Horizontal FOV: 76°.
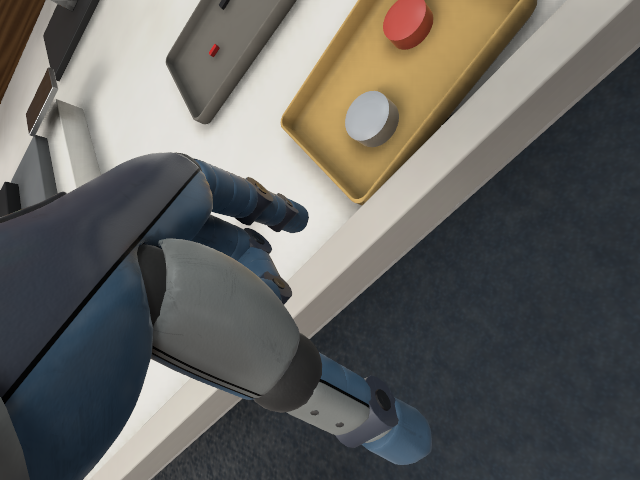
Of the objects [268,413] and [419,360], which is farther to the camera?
[268,413]

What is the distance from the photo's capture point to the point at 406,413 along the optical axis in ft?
0.371

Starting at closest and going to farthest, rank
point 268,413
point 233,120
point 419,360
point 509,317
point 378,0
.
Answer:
1. point 378,0
2. point 233,120
3. point 509,317
4. point 419,360
5. point 268,413

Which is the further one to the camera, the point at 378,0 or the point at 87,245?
the point at 378,0

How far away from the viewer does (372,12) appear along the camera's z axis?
351mm

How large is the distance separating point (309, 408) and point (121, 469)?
470 mm

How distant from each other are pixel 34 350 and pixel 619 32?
0.311m

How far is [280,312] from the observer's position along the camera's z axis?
0.295 feet

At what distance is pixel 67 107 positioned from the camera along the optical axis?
0.712 meters

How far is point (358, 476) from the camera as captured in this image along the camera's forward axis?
112.7 centimetres

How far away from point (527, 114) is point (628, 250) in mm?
764

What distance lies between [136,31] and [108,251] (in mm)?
717

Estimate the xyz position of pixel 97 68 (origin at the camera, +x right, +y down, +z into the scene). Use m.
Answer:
(-0.395, -0.305, 0.729)

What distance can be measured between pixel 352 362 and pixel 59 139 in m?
0.903

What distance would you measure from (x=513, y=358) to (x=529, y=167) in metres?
0.448

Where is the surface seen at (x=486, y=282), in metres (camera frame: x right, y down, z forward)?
(0.404, 0.103, 0.995)

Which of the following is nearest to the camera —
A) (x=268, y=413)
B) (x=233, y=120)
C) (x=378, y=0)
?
(x=378, y=0)

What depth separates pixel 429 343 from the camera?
1060 millimetres

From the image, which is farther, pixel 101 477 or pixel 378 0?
pixel 101 477

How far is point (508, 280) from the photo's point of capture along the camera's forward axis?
0.965m

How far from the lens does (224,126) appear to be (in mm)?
466

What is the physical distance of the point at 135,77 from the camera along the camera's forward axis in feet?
2.061

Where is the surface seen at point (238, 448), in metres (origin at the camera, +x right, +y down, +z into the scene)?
(-0.283, 0.723, 1.422)
